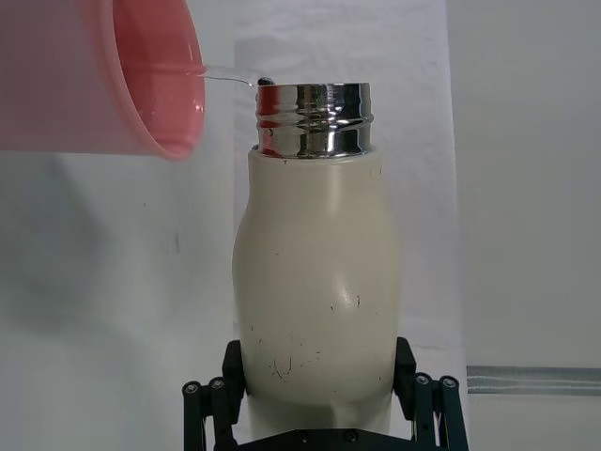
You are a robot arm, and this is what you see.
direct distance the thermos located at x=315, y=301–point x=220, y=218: 32.0 centimetres
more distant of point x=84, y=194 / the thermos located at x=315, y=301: point x=84, y=194
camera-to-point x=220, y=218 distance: 42.7 centimetres
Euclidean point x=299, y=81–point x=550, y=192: 55.4 centimetres
